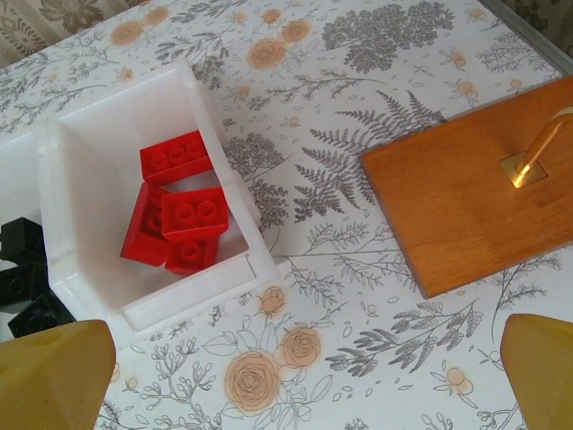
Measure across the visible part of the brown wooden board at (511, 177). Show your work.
Actual span ≈ 12.2 cm
Endpoints: (485, 107), (540, 254)
Span in pixels = √((540 - 485)² + (254 - 107)²) = 157 px
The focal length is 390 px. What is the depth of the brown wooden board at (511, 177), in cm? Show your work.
Depth = focal length × actual span / span in pixels = 390 × 12.2 / 157 = 30.3 cm
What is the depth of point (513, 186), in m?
0.28
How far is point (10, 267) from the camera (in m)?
0.34
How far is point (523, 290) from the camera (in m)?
0.27
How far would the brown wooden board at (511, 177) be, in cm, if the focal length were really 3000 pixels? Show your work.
Depth = focal length × actual span / span in pixels = 3000 × 12.2 / 157 = 233.1 cm
